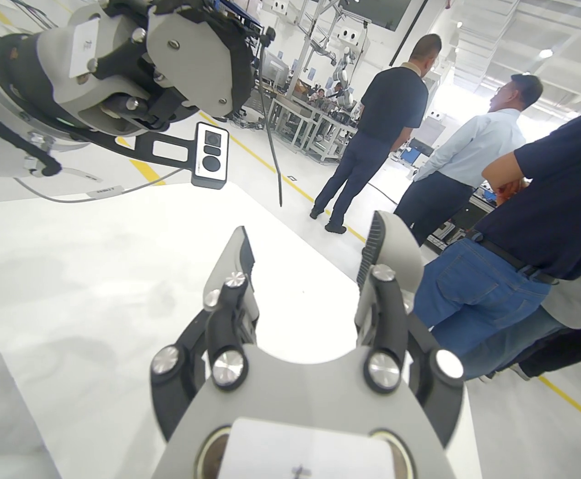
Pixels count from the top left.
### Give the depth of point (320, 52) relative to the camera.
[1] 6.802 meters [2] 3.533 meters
2

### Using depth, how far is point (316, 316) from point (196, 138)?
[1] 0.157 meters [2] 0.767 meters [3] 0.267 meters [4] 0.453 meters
4

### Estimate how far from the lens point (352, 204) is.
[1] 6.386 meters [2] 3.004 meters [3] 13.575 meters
2

